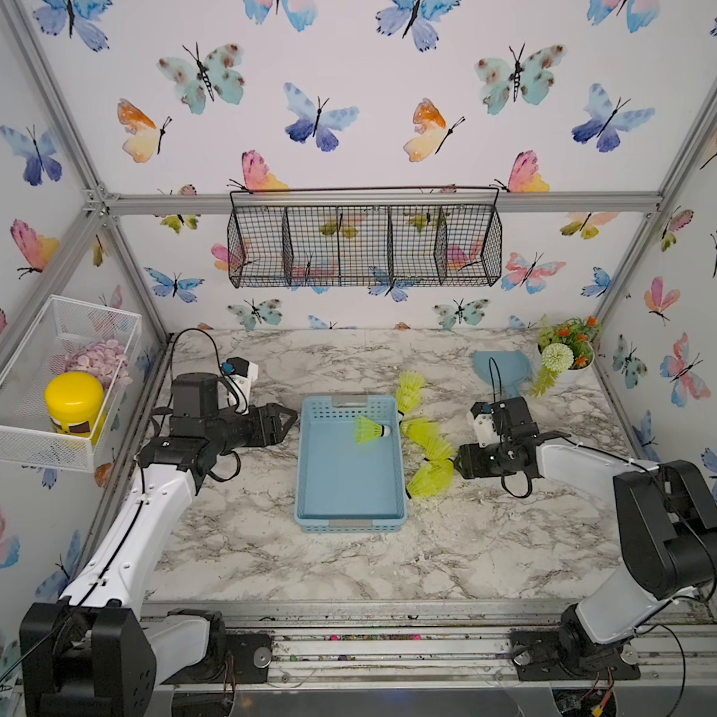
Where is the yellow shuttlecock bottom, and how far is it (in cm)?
(365, 428), 99.7 cm
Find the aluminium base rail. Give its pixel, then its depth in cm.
(428, 643), 77.4 cm
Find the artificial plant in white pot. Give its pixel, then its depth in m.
(566, 349), 0.988 m
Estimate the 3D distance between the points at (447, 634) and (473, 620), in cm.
6.2
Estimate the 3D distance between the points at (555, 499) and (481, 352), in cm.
42.6
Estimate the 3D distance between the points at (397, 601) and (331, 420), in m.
0.402
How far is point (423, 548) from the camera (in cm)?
87.5
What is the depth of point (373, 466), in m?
0.978
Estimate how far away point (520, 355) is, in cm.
119.5
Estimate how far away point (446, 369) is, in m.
1.167
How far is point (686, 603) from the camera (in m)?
0.825
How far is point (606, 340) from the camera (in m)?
1.220
